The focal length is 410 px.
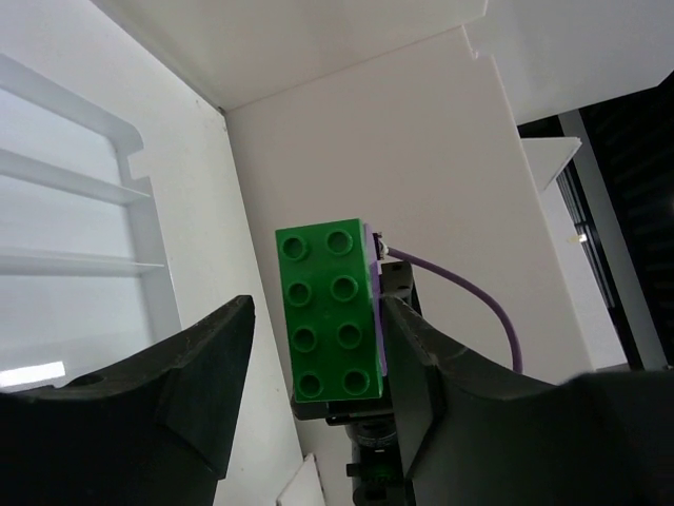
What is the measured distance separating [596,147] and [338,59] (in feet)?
11.592

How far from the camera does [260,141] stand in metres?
0.861

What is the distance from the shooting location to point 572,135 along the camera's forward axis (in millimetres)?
3565

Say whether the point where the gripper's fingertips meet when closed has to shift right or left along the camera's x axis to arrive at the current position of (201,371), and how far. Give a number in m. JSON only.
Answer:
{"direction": "left", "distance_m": 0.024}

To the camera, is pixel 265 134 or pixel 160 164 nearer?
pixel 160 164

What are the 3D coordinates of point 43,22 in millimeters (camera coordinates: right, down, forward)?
(-297, -238, 411)

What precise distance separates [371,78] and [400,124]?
11.6 cm

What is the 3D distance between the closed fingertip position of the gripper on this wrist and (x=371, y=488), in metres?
0.242

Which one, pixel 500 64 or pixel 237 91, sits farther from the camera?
pixel 500 64

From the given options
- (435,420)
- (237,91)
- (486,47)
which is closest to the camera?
(435,420)

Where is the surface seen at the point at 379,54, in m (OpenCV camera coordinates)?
(0.081, -0.408, 0.818)

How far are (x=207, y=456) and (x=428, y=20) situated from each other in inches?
33.04

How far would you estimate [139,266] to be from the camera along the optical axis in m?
0.414

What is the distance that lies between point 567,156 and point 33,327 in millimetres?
1582

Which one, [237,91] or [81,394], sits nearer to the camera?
[81,394]

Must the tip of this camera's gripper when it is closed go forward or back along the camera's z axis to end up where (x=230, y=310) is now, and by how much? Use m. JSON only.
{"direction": "back", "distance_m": 0.025}

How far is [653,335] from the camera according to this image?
335.8cm

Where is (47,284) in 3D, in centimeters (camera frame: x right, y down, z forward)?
(-23.7, 2.1, 33.2)

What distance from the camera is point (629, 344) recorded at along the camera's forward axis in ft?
11.130

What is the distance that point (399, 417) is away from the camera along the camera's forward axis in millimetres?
114

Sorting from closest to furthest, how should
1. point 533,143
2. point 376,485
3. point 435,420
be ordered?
point 435,420 < point 376,485 < point 533,143

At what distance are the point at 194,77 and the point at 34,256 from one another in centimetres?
54.2

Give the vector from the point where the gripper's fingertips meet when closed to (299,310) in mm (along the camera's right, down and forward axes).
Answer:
(-9, 3, 1)

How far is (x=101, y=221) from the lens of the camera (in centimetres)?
41.2

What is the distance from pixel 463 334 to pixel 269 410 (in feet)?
1.215

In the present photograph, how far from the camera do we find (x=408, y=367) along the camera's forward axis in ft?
0.328

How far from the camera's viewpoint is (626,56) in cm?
105.3
